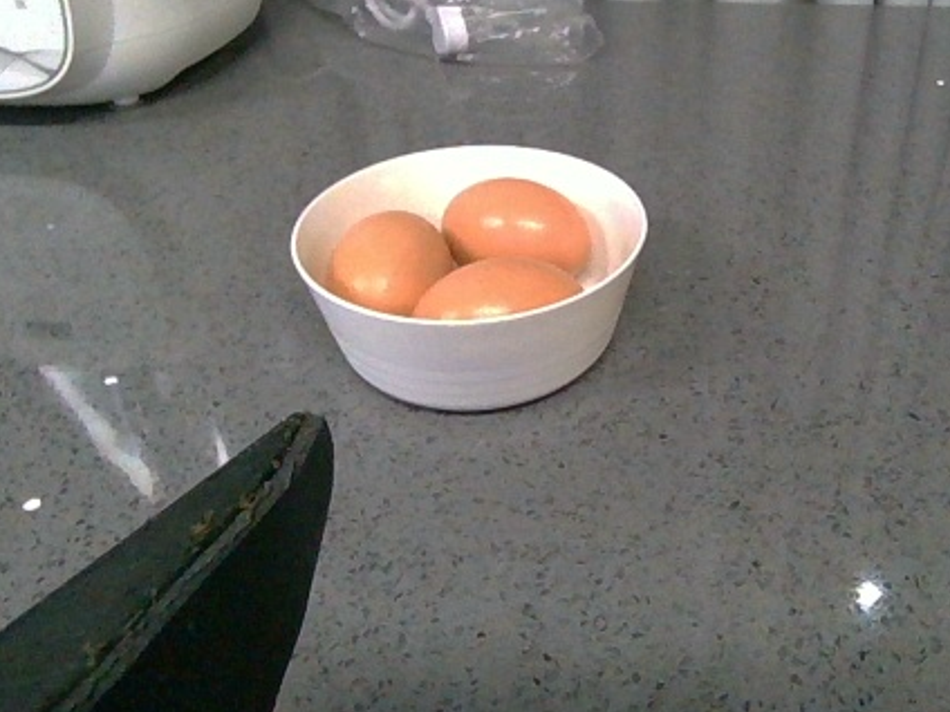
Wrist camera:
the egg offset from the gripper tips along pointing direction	21.0cm
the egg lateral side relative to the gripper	Left
